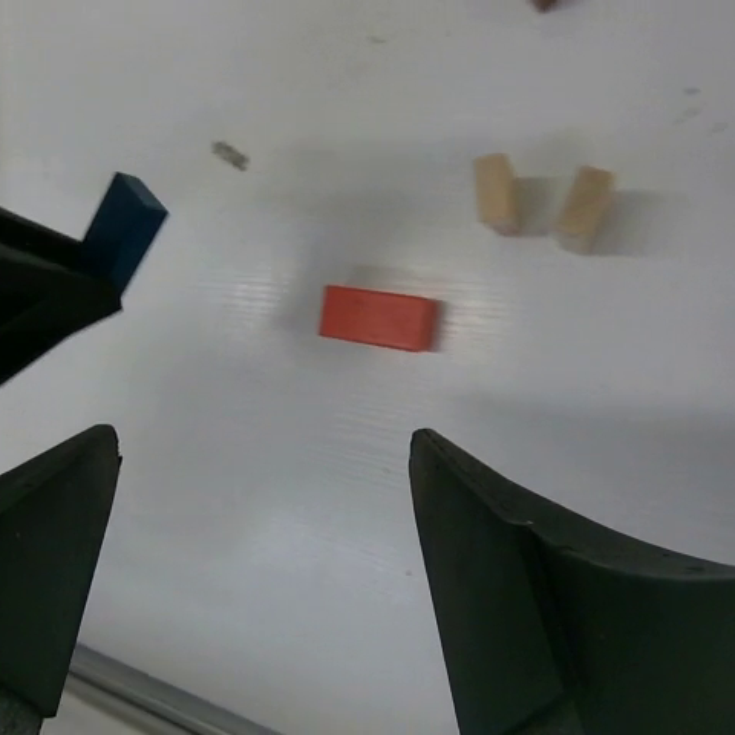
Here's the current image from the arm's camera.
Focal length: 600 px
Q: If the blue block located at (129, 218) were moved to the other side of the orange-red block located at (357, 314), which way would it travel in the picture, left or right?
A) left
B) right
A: B) right
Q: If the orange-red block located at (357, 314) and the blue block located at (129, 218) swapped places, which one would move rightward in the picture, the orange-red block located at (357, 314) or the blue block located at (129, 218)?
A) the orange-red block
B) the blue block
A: B) the blue block
